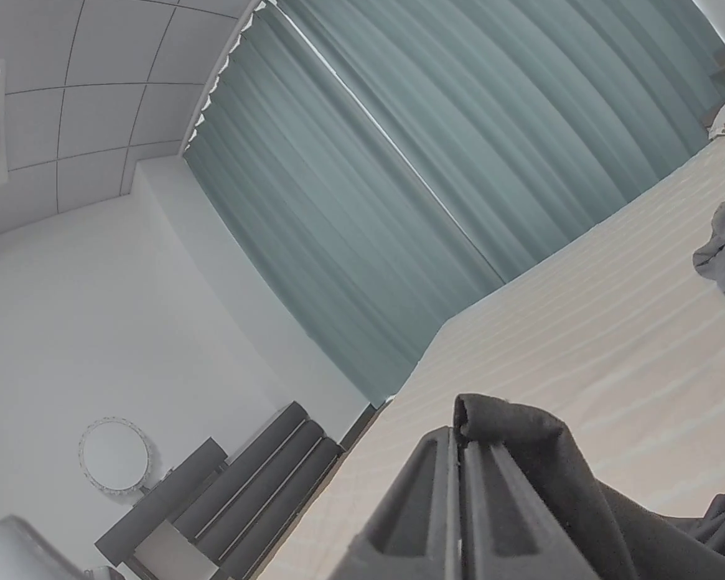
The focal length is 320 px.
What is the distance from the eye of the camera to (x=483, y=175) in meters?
1.512

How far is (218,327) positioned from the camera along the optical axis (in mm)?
2502

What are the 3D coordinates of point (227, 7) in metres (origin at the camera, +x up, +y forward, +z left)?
(1.852, 1.733, 1.058)

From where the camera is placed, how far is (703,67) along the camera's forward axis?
716mm

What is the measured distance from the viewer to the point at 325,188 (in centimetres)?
208.8

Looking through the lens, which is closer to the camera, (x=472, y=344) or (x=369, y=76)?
(x=472, y=344)

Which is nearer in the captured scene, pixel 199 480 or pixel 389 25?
pixel 389 25

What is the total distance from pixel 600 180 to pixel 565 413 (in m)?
1.326

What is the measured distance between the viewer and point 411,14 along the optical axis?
135.0 centimetres

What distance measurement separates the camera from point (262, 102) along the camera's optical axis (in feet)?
6.896

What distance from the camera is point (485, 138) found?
1429 millimetres

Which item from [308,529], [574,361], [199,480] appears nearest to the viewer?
[574,361]

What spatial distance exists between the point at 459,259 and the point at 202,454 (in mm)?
1980

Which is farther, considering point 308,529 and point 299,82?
point 299,82

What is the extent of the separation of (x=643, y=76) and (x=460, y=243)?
4.259 ft

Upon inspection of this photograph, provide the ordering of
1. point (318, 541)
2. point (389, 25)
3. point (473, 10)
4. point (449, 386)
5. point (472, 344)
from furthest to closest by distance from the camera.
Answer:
point (389, 25), point (473, 10), point (472, 344), point (449, 386), point (318, 541)

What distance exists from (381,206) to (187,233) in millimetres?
1686

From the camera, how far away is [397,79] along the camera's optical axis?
1.542 m

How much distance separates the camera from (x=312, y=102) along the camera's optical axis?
6.169ft

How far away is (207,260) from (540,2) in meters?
2.795

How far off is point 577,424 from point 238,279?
104.28 inches

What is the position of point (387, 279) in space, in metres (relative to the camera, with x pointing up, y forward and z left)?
(0.070, 2.118, -0.160)

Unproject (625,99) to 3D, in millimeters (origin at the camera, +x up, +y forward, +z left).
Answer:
(884, 992, -1159)
